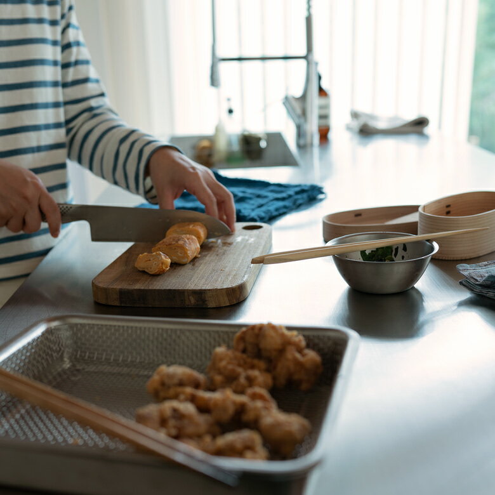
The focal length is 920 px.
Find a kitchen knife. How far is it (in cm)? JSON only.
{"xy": [134, 222], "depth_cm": 120.2}
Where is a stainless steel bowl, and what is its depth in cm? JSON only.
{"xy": [384, 270], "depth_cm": 101.4}
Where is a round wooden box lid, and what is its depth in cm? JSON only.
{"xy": [371, 221], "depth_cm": 128.4}
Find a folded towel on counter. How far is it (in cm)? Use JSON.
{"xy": [257, 198], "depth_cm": 148.5}
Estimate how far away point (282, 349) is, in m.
0.845
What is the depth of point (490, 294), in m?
1.006
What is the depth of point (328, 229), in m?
1.224
